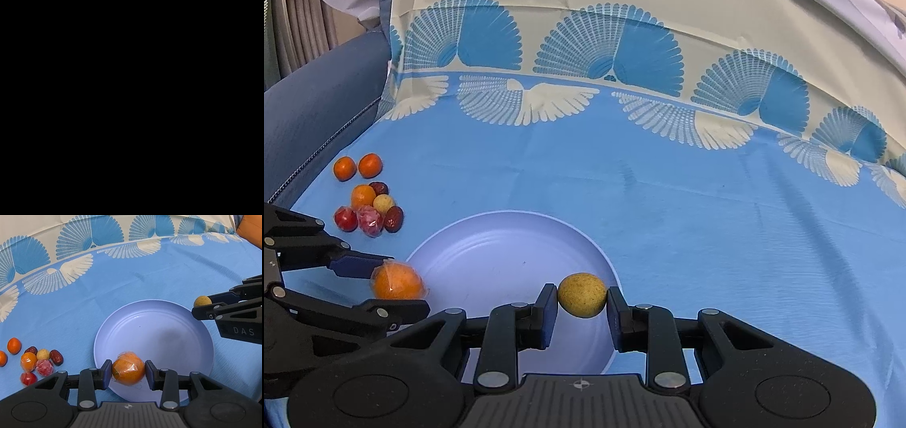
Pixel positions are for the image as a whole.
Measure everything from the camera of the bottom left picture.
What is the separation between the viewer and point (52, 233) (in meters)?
0.37

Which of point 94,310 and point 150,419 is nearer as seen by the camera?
point 150,419

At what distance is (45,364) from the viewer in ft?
0.69

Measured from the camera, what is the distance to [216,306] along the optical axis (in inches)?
5.20

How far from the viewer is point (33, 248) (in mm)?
360

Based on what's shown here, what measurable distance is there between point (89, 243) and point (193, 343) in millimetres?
493

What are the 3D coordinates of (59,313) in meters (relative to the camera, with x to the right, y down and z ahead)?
(-0.174, -0.020, 0.316)

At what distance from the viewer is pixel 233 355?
0.22 metres

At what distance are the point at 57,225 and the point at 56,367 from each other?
0.46 m

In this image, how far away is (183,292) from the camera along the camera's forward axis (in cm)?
33.7

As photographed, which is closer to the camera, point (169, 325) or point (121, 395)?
point (121, 395)

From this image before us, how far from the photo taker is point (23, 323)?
30.7 centimetres

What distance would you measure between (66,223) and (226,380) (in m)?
0.63

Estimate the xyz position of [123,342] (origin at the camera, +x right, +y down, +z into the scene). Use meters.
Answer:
(-0.014, 0.038, 0.254)

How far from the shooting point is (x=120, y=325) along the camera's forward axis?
27.4 cm

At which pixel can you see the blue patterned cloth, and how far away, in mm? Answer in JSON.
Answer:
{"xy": [76, 306], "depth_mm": 328}

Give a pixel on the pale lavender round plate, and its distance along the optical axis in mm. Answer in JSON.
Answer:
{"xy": [152, 325], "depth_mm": 274}

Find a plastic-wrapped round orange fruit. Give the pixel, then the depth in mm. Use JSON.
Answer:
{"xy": [128, 370], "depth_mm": 135}

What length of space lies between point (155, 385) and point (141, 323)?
0.19m

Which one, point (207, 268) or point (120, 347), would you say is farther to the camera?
point (207, 268)
